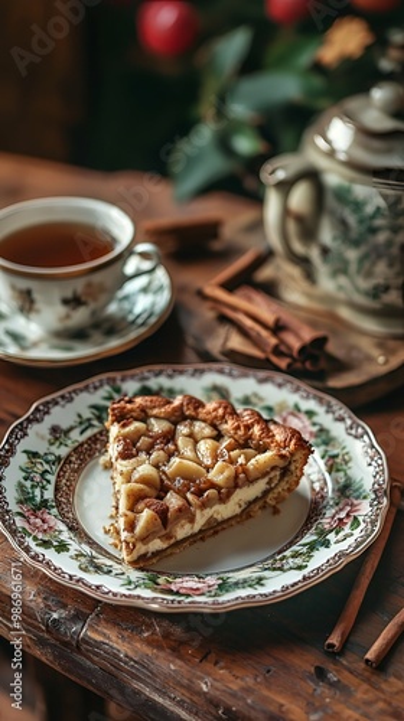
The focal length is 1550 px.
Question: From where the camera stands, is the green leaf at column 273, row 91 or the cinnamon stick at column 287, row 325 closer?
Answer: cinnamon stick

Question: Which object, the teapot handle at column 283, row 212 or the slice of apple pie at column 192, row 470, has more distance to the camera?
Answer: teapot handle

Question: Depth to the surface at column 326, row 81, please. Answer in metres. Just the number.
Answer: 1.365

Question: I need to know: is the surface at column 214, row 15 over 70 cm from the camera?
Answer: Yes

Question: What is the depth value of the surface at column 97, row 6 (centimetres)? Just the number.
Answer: 161.0

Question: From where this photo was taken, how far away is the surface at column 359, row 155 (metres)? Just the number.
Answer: 1.044

